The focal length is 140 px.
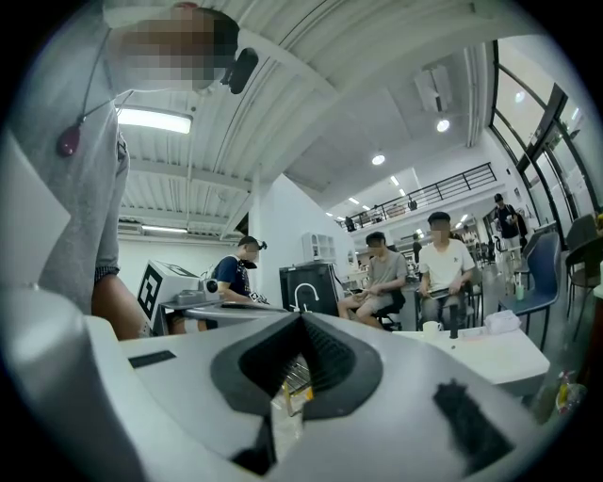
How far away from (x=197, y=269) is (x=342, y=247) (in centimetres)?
467.5

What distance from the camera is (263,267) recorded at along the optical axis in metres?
1.658

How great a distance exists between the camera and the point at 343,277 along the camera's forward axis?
3.427 meters

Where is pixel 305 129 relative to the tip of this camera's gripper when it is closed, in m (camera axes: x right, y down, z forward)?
(0.017, -1.202, 1.133)

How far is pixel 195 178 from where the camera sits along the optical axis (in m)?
1.691

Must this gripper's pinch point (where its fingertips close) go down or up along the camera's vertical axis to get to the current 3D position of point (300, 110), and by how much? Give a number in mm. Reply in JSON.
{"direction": "up", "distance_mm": 1439}

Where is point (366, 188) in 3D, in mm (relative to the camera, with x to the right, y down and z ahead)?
(2874, -2461, 6151)

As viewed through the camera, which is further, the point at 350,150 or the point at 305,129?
the point at 350,150

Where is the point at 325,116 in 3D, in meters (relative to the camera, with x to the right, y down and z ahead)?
(0.201, -1.213, 1.109)

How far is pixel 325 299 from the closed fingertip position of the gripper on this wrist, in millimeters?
1627

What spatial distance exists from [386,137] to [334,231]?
14.174 ft

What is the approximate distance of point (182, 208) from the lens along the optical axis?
257.5cm

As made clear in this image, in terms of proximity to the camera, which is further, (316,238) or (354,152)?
(354,152)

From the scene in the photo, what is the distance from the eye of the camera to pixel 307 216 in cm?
379.8

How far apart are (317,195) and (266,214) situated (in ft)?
19.510

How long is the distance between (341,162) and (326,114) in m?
5.306

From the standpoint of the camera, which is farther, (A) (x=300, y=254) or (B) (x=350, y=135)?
(B) (x=350, y=135)

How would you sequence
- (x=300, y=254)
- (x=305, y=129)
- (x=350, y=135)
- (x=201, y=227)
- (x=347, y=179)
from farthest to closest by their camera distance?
(x=347, y=179) > (x=350, y=135) > (x=201, y=227) > (x=300, y=254) > (x=305, y=129)

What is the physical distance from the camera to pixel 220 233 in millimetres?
4135

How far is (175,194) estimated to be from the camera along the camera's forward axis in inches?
82.42

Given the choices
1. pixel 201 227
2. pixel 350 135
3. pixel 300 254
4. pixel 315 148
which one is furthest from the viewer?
pixel 315 148

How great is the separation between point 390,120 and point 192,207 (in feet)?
21.426

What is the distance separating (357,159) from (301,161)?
8.138 feet

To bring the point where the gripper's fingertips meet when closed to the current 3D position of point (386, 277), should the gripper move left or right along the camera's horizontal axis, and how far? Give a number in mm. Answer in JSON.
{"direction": "right", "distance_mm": 937}

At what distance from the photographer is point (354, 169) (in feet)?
20.405

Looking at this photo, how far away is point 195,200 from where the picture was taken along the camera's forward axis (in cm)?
242.9

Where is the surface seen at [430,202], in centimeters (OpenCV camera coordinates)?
(495.7, -151.6, 444.7)
